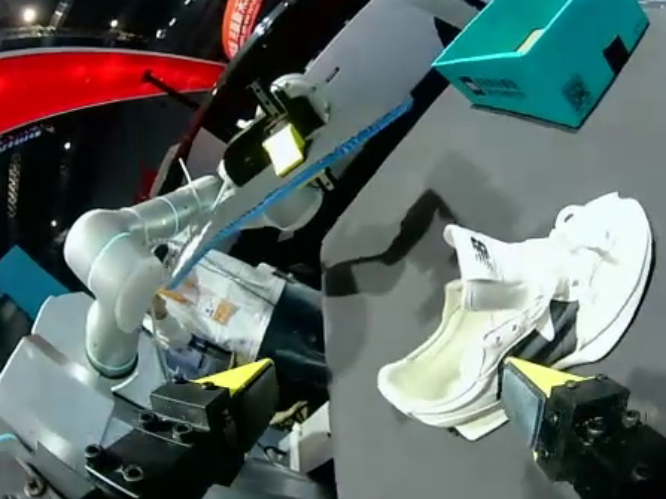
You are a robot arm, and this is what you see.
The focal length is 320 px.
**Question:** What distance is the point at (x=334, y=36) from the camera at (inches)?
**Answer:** 84.3 in

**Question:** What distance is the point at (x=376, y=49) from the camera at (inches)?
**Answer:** 84.9 in

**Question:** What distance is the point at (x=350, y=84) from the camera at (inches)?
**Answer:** 90.4 in

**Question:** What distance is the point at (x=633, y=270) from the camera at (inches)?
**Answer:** 6.4 in

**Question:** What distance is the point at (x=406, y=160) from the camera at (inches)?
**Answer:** 32.3 in

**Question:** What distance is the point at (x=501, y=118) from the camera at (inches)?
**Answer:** 20.1 in

